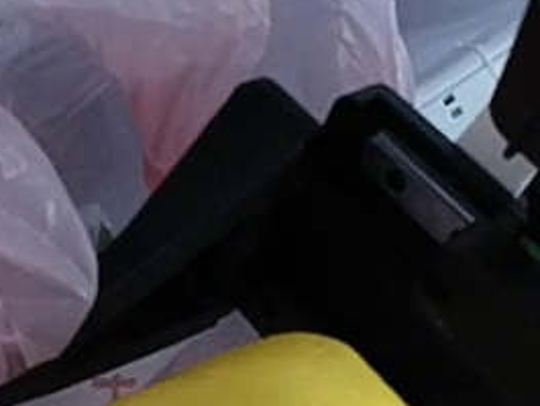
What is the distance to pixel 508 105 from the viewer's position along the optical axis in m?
0.110

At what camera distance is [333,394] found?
0.269 feet

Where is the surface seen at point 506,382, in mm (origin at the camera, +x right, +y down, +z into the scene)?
(46, 36, 127)

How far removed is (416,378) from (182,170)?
0.071 meters

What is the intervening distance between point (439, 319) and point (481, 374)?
15 mm

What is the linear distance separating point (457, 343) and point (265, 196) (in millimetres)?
48

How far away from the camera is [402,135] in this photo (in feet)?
0.480

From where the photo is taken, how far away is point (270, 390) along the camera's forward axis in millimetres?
81

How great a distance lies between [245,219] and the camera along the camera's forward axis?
140 millimetres

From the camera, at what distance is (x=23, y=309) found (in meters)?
0.121

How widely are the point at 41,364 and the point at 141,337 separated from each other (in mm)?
25

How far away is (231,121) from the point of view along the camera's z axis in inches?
5.21

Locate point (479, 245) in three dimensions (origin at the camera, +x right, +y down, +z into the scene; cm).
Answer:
(3.9, 0.9, 12.5)

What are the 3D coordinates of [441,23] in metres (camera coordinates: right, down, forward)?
(0.164, -0.168, 0.623)

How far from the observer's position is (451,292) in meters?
0.129

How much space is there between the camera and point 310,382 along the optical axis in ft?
0.272
